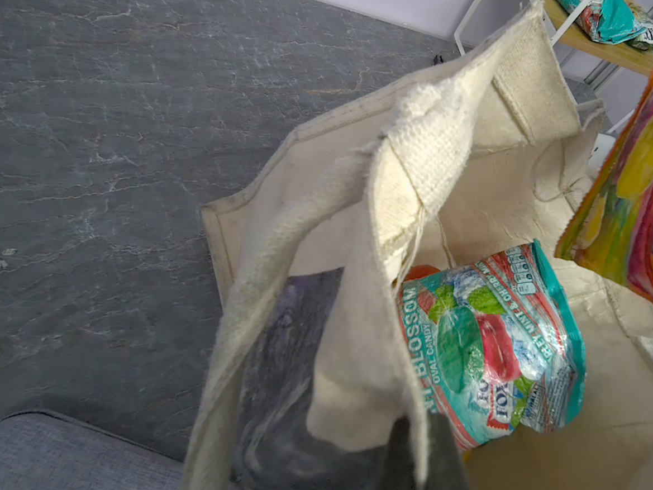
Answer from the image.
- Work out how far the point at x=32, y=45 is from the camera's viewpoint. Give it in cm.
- 42.7cm
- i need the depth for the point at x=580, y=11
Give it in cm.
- 41.5cm
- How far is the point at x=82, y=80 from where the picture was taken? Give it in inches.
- 16.6in
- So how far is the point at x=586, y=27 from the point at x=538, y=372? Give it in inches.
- 20.0in
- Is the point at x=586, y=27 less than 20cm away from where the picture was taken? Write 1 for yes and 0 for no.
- 0
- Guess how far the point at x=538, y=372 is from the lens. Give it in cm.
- 21.5cm
